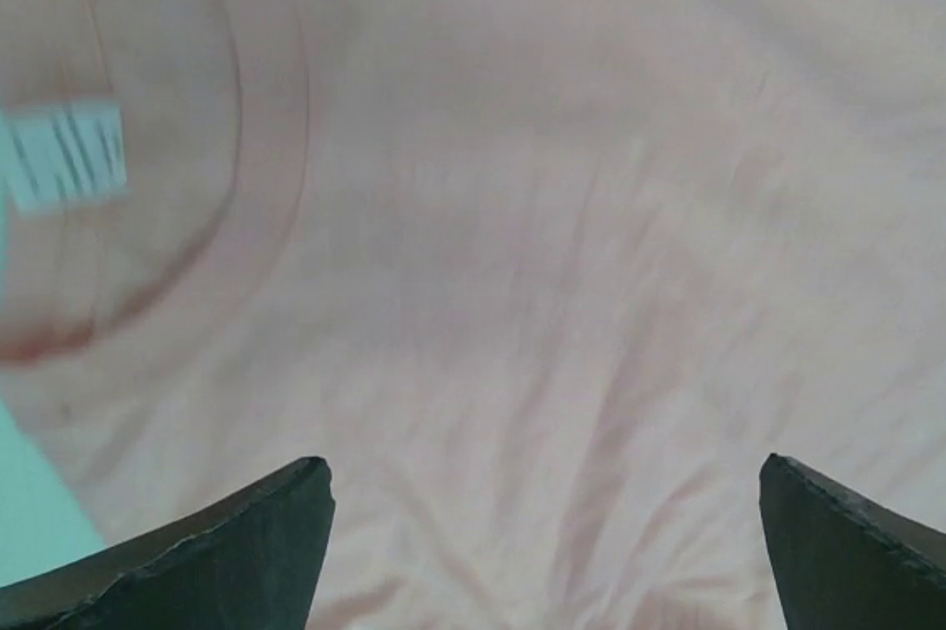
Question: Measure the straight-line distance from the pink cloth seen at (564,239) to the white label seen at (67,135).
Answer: Around 15.9 cm

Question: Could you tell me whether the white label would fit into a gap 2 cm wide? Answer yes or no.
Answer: No

